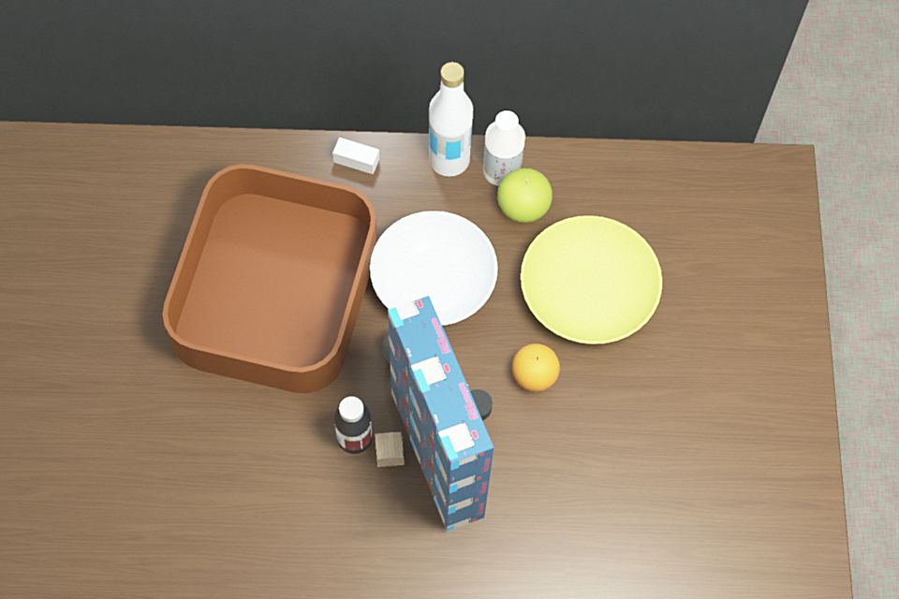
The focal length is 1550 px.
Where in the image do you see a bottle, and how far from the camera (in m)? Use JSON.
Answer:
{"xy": [353, 426], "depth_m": 2.003}

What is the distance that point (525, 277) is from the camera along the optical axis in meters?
2.151

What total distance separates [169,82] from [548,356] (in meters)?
0.949

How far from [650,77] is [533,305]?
2.116ft

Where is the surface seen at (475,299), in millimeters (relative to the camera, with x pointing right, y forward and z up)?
(36, 2160, 1)

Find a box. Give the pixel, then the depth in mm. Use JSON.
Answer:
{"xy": [439, 413], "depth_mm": 1809}

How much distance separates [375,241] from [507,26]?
502 mm

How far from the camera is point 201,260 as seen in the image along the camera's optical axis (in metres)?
2.196

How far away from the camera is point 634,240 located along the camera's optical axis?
217.7 centimetres

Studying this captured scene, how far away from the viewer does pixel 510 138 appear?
2158mm

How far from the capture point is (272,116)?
2.752m

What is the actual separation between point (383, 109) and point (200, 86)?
31.8 centimetres

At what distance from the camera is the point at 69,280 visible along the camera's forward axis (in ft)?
7.161

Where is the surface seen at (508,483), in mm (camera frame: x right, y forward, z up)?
(78, 2071, -246)

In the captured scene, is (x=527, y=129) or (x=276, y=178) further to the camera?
(x=527, y=129)

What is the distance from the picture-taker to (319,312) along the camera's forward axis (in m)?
2.166

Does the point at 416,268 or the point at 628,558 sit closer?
the point at 628,558

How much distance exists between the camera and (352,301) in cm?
209.1
